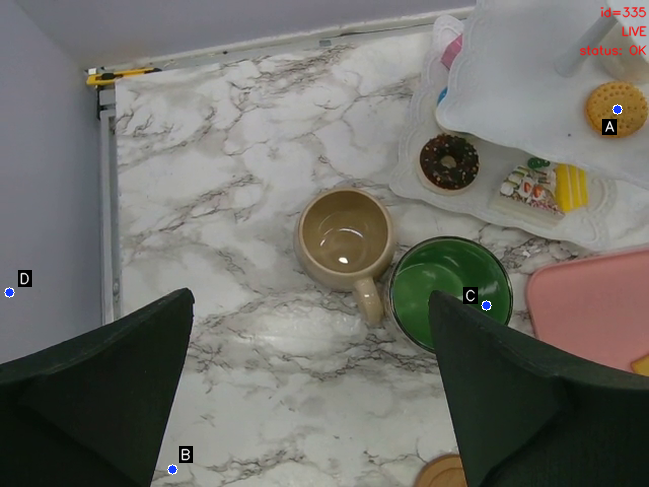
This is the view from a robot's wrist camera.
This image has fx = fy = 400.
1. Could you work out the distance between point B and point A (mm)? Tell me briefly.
They're about 538 millimetres apart.
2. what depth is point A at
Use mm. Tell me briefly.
Point A sits about 331 millimetres away.
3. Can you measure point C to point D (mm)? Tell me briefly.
About 435 millimetres, straight-line.
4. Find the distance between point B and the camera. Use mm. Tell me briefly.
409 millimetres.
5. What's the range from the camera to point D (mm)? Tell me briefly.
It's roughly 360 millimetres from the lens.
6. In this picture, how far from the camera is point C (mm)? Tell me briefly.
Close to 358 millimetres.
